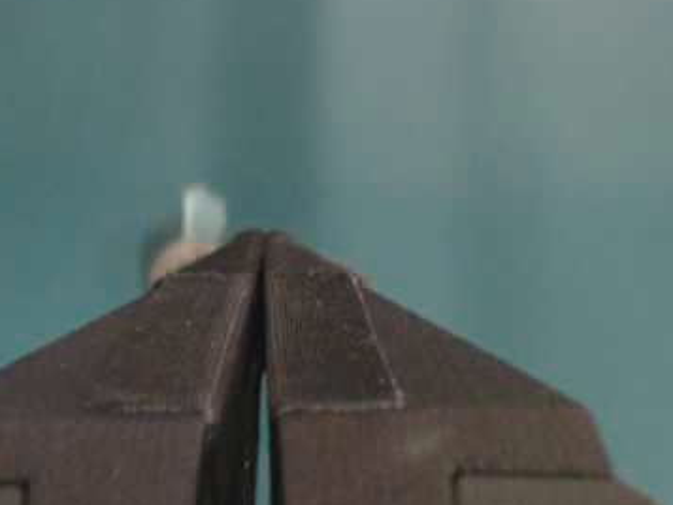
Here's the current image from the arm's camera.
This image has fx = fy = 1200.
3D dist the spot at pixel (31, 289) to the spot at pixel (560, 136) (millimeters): 154
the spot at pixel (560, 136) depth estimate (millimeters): 345
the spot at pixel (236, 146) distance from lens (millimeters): 331
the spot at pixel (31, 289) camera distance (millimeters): 314
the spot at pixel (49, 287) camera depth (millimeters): 315
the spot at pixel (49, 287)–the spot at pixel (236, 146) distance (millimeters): 64
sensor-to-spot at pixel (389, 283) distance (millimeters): 327
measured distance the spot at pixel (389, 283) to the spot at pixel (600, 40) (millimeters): 99
